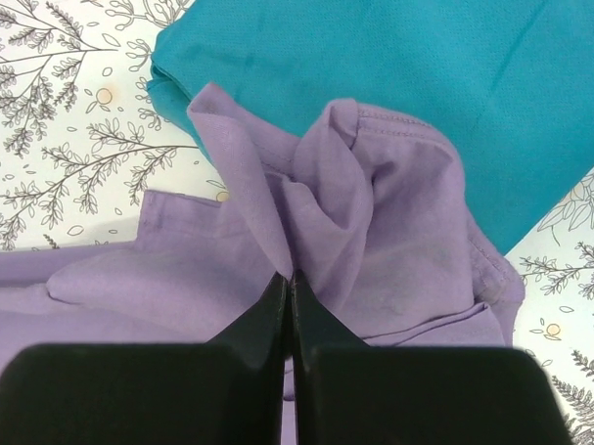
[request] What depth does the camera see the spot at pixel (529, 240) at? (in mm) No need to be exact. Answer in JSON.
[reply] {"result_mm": 219}
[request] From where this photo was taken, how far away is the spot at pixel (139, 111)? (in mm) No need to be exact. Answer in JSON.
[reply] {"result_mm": 219}
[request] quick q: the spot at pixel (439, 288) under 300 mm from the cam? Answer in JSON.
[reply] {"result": true}
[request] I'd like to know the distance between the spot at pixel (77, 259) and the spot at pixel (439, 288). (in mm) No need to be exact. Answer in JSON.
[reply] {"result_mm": 208}
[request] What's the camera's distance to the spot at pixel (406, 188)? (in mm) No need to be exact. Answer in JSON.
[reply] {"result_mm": 190}
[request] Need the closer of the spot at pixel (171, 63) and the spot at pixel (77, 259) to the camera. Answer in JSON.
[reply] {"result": "spot at pixel (171, 63)"}
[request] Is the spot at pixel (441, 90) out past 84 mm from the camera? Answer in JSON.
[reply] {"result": true}
